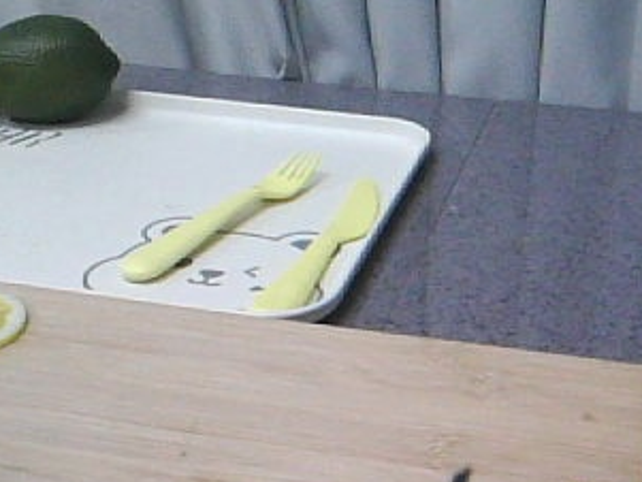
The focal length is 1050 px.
Question: How distant is the surface at <427, 197> from the surface at <286, 158>? Report lengths in centimetres. No need to be exact.
Answer: 9 cm

Question: What's the range from the camera to the surface at <640, 256>? Report lengths in centimetres. No need to be exact.
Answer: 53 cm

Question: What's the camera depth reading for the surface at <427, 197>? Report lengths in centimetres. No need to be exact.
Answer: 60 cm

Question: Which lies at the greater depth: the surface at <438, 421> or the surface at <286, 158>?
Answer: the surface at <286, 158>

